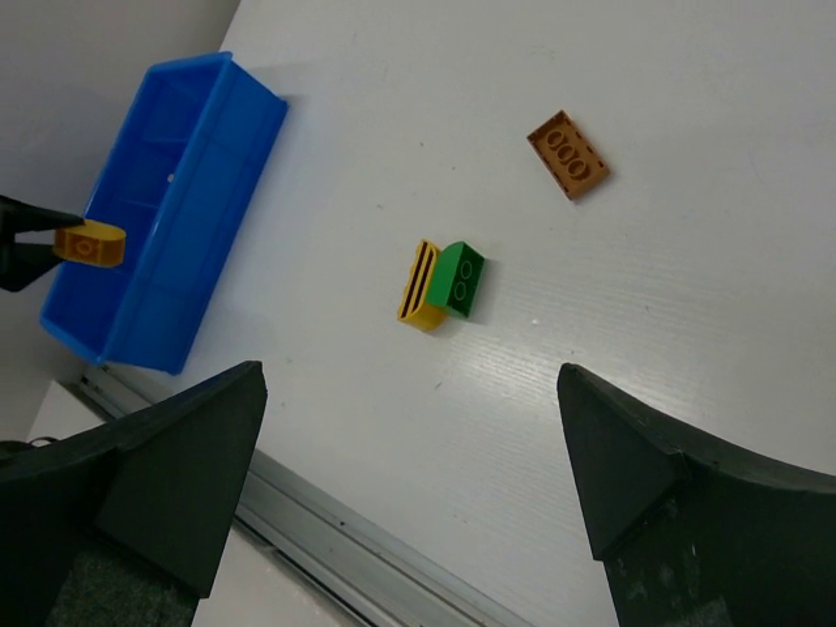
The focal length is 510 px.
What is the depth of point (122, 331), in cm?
49.3
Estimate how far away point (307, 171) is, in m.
0.532
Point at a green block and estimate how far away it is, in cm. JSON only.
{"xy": [457, 274], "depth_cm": 35.5}
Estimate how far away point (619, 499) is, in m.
0.101
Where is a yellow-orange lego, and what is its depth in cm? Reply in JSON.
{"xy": [94, 242], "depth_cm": 52.0}
